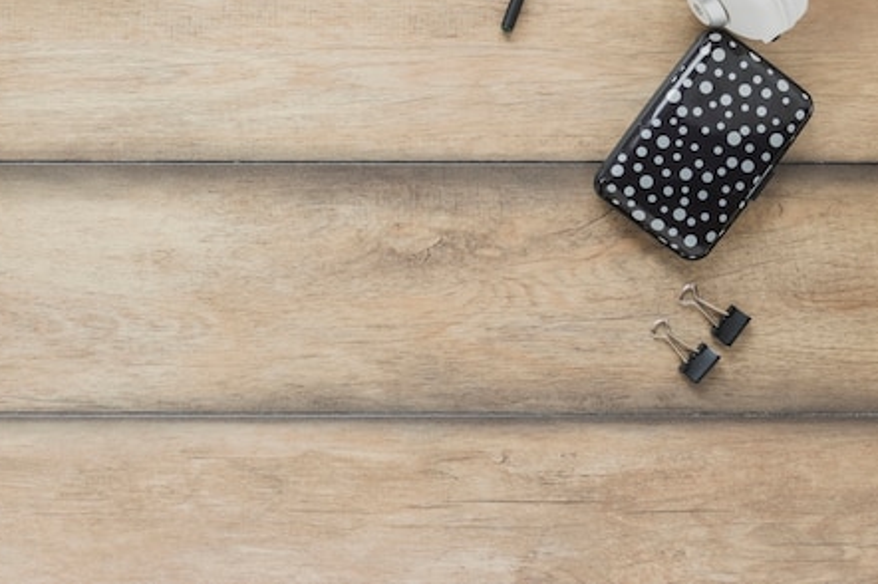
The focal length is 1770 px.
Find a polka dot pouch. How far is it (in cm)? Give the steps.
Pixel: (704, 144)
Edges: (642, 227), (767, 62)
Size in the image = √((767 − 642)² + (227 − 62)²) = 207 px
Real size ≈ 10.9 cm
Distance = focal length × real size / size in the image = 1770 × 10.9 / 207 = 93.2 cm
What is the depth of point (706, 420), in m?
0.957
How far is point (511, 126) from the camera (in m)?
0.958
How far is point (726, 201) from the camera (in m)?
0.935
